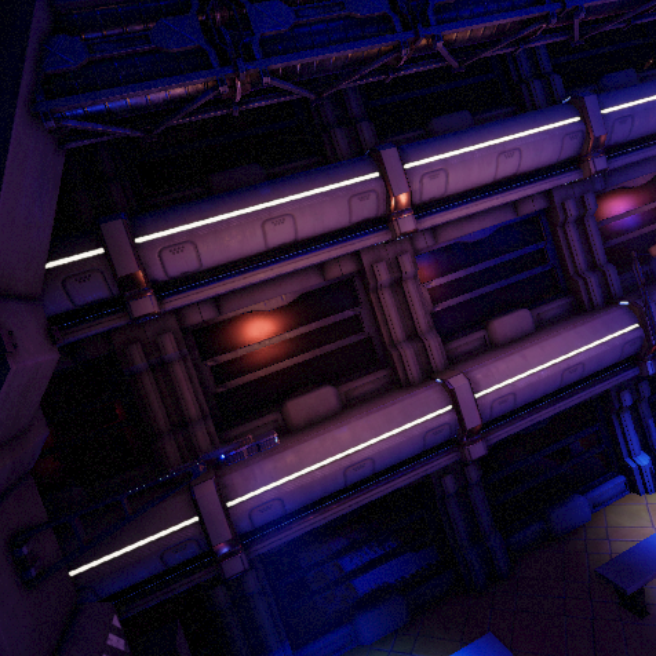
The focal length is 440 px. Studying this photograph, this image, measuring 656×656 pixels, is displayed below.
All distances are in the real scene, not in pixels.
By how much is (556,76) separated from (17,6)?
10636 mm

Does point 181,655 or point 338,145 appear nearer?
point 181,655

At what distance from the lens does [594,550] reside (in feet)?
32.8

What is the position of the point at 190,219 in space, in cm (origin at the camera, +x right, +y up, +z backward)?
(-235, 185, -731)

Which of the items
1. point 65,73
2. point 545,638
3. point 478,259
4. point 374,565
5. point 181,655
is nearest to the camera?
point 65,73

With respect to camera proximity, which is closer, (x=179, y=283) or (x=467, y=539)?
(x=179, y=283)

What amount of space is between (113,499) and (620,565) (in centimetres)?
879

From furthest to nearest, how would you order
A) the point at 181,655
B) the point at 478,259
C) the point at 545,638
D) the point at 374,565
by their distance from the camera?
the point at 478,259
the point at 374,565
the point at 545,638
the point at 181,655

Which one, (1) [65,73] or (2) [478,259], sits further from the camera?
(2) [478,259]

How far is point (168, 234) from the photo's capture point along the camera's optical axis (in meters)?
7.20

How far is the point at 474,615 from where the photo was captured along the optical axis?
9.28m

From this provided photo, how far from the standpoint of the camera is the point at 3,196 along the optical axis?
13.8ft

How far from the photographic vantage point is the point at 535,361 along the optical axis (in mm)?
9356

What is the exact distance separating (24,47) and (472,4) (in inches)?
230

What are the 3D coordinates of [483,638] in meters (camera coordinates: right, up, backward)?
(2.60, -5.25, -7.84)

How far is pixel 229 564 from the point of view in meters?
7.67

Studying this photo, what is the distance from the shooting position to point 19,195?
4.58 m

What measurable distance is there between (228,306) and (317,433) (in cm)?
298

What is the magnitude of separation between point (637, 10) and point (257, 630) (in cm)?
1293

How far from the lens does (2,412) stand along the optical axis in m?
4.48

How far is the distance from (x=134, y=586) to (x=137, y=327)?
4430 mm

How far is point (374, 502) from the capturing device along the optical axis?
9733 millimetres

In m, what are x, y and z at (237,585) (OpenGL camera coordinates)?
(-1.72, -4.80, -8.42)
